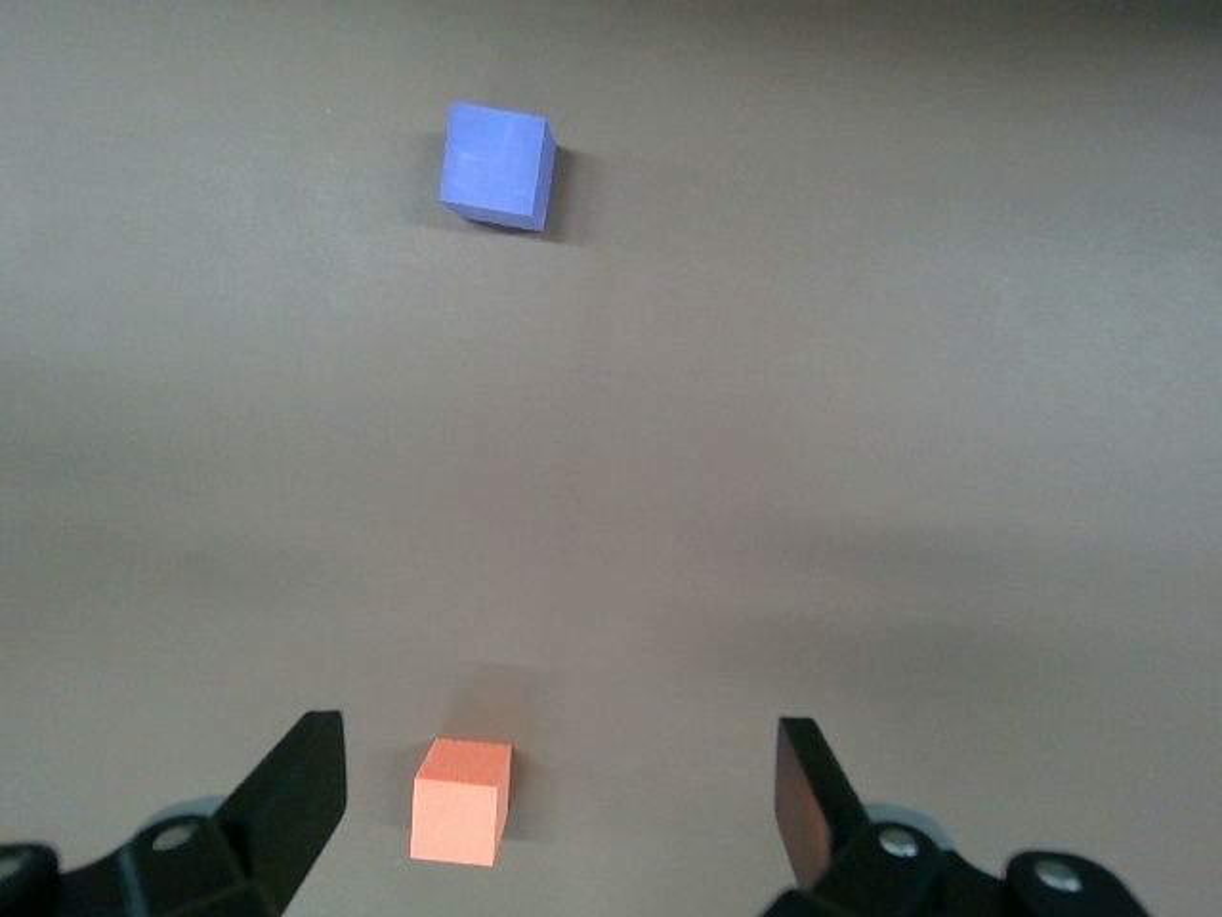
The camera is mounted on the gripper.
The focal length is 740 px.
Viewed upside down, would the purple block at x=499, y=167 look lower in the photo than the orange block at x=463, y=799?
Answer:
Yes
If this photo were flipped upside down, would the orange block at x=463, y=799 appear below the purple block at x=499, y=167?
Answer:
No
